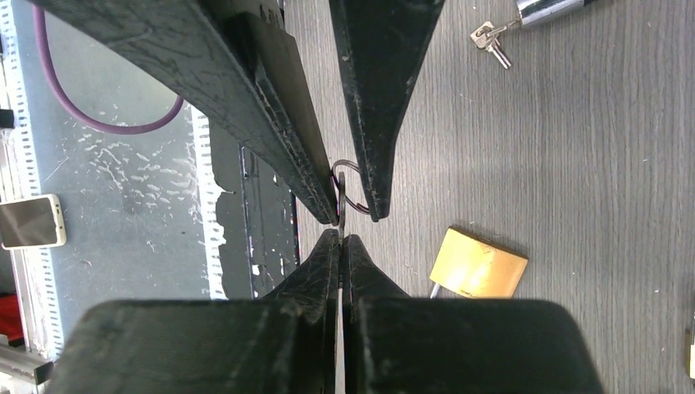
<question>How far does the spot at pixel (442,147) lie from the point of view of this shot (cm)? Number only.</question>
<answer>30.6</answer>
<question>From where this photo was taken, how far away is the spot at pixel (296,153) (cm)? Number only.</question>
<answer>8.5</answer>
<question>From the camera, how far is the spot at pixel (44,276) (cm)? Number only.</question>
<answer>57.7</answer>
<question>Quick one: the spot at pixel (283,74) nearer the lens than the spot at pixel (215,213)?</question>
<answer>yep</answer>
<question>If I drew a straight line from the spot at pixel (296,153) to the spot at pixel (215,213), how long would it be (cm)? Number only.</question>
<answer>36.0</answer>
